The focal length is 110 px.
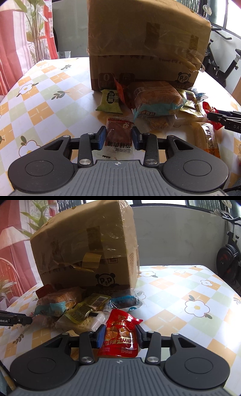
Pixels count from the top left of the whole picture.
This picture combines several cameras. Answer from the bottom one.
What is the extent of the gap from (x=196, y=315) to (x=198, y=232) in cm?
156.8

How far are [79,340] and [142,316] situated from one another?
139 mm

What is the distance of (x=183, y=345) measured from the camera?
7.3 cm

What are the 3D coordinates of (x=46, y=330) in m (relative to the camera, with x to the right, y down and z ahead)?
(-0.164, 0.069, 0.204)

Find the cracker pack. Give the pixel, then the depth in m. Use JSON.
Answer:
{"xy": [84, 323], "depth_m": 0.178}

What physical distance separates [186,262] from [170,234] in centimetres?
45.8

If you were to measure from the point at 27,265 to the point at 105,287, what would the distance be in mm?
618

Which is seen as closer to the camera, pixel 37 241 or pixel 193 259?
pixel 37 241

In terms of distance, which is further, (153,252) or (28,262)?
(153,252)

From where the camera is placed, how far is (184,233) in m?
1.103

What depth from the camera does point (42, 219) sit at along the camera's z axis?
0.507 m

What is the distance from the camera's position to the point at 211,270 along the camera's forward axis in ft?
4.139

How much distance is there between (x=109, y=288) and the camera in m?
0.254

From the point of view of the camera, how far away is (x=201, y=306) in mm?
186

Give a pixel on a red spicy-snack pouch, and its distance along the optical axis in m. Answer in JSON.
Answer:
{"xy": [120, 334], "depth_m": 0.120}

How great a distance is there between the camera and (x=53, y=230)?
192 mm

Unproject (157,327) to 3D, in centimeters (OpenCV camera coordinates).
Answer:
(6.2, 4.5, 17.2)

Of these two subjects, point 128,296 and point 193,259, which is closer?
point 128,296

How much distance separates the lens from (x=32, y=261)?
1.748 ft

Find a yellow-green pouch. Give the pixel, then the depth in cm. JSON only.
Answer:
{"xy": [85, 310], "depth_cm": 20.0}
